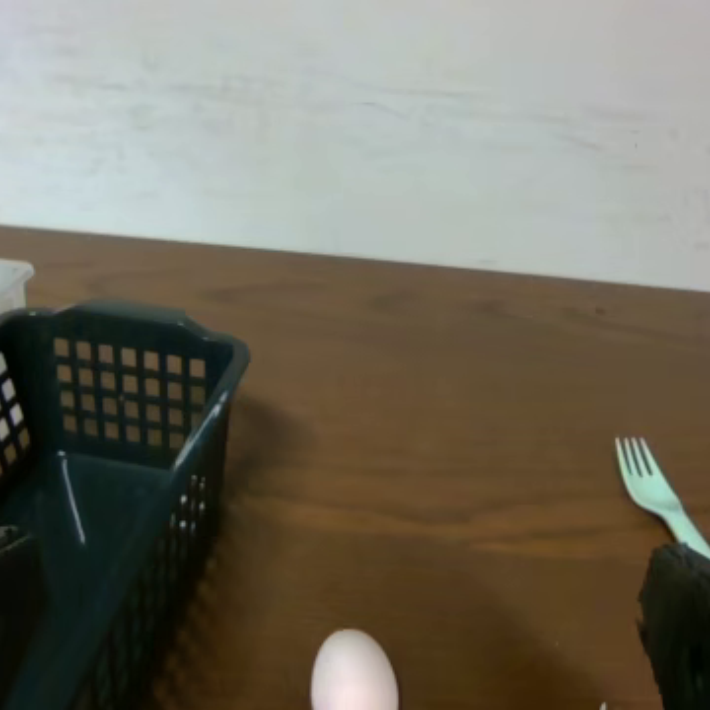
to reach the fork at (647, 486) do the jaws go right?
Yes.
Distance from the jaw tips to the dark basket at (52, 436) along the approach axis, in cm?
Estimated 22.5 centimetres.
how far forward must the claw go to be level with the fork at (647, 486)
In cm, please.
About 23.0 centimetres, forward only.
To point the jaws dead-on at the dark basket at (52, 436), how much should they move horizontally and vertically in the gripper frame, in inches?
You'd move 6.2 inches to the left and 4.6 inches down.
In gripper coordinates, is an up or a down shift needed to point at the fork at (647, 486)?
In the end effector's frame, pointing straight at the fork at (647, 486) requires the gripper to move down.
